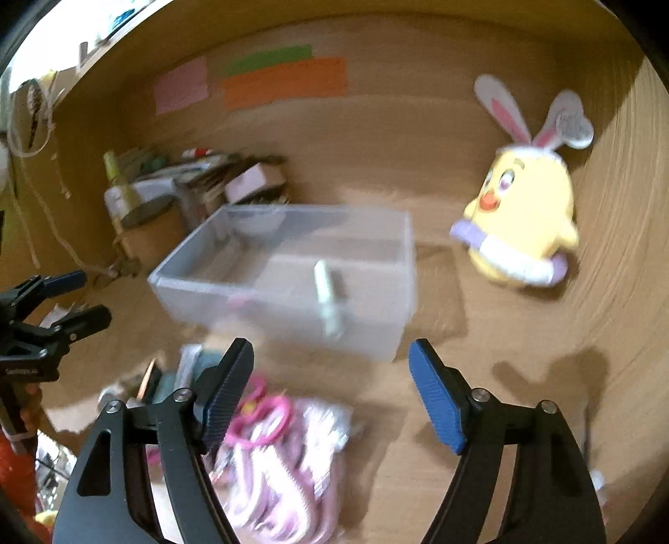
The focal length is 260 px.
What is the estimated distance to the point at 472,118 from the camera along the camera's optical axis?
271mm

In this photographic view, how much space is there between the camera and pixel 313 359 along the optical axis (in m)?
0.235

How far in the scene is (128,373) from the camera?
216 millimetres

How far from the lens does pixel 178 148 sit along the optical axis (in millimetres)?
402

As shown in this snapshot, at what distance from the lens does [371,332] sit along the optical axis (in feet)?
0.662

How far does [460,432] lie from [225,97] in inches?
19.21

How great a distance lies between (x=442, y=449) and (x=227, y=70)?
55.7cm

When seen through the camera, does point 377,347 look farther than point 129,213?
No

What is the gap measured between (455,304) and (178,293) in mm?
302

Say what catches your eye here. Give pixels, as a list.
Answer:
- clear bin [376,335]

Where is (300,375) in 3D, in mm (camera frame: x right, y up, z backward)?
(-27, -89, -222)

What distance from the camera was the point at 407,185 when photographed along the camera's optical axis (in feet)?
1.212

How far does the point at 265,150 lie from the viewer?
38.3 centimetres

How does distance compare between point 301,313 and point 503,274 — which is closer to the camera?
point 301,313

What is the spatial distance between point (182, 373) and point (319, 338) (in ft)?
0.464

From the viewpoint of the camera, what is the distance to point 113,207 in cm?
31.7

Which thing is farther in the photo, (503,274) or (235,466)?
(503,274)

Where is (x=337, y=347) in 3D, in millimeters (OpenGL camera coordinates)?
(6, -63, -229)
